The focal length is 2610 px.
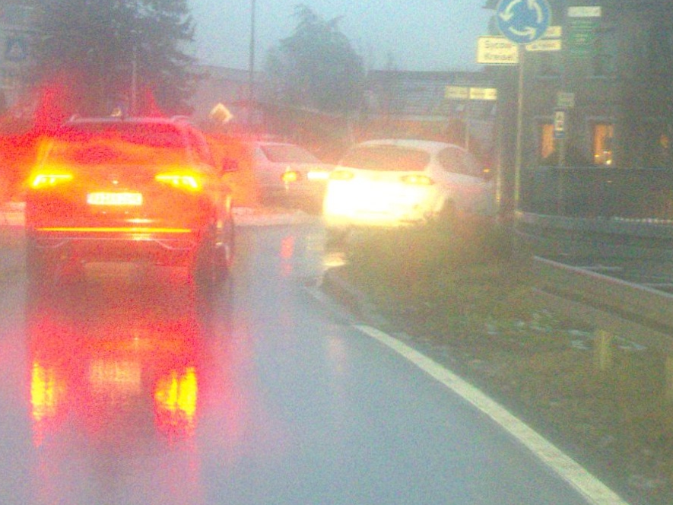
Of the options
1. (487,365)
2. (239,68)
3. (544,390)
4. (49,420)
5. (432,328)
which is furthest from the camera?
(239,68)

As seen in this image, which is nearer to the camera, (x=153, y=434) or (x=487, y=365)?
(x=487, y=365)

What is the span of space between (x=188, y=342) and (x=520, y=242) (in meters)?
4.80

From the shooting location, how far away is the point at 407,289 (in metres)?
22.8

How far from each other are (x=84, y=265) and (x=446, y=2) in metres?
5.52

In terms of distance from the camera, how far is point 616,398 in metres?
15.4

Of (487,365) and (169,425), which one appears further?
(169,425)

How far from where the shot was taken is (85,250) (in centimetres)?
2435

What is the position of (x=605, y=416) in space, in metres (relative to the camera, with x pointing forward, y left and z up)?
(14.11, -1.45, -0.88)

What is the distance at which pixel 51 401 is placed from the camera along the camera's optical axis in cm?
2439

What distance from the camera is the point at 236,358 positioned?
2453 centimetres

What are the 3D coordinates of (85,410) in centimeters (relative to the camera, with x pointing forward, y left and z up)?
(2429, 233, -146)

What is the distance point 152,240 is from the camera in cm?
2432

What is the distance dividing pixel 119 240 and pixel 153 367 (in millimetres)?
1230

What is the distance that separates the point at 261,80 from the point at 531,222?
163 ft

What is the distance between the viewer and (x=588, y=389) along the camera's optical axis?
15849 millimetres

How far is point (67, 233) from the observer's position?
2442 centimetres

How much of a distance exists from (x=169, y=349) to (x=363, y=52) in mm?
4842

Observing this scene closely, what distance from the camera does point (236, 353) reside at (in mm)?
24271

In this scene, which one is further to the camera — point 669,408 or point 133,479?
point 133,479

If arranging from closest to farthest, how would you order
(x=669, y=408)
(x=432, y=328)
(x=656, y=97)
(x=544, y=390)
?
(x=669, y=408) < (x=544, y=390) < (x=432, y=328) < (x=656, y=97)

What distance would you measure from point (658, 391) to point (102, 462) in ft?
32.1

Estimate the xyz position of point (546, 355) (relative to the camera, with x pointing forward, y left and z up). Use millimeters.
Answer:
(18867, -1515, -739)
